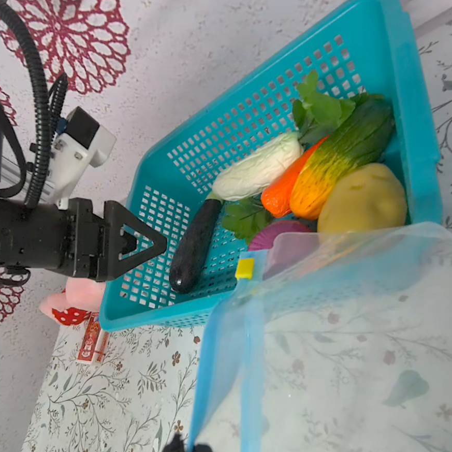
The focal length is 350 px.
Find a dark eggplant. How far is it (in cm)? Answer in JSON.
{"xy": [193, 246], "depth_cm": 46.5}
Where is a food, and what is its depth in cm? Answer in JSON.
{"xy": [242, 181], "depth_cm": 42.9}
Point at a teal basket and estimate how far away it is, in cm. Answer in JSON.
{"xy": [359, 47], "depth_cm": 32.7}
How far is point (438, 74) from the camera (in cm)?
34.4
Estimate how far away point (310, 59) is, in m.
0.348
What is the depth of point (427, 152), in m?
0.209
